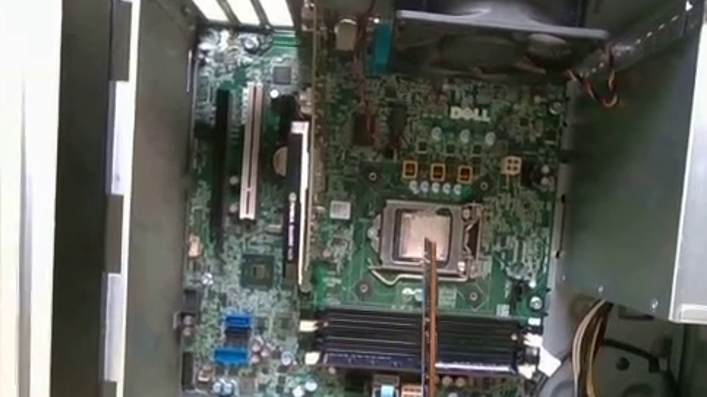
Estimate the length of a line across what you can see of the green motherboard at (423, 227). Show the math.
Actual size ≈ 24.4 cm
Opposite edges: (188, 211), (550, 236)
Size in the image = sqrt((550 - 188)^2 + (236 - 211)^2) = 363 px
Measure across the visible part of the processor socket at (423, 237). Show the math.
Actual size ≈ 5.6 cm
Opposite edges: (379, 234), (462, 240)
Size in the image = sqrt((462 - 379)^2 + (240 - 234)^2) = 83 px
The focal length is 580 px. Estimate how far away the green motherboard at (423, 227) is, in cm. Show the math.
Distance = focal length * actual size / size in the image = 580 * 24.4 / 363 = 39.0 cm
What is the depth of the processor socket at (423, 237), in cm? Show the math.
Distance = focal length * actual size / size in the image = 580 * 5.6 / 83 = 39.1 cm
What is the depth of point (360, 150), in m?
0.39
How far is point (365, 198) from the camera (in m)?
0.39
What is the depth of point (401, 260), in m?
0.39
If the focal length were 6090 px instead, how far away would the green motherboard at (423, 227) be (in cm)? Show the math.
Distance = focal length * actual size / size in the image = 6090 * 24.4 / 363 = 409.4 cm
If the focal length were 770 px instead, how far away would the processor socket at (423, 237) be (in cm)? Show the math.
Distance = focal length * actual size / size in the image = 770 * 5.6 / 83 = 52.0 cm
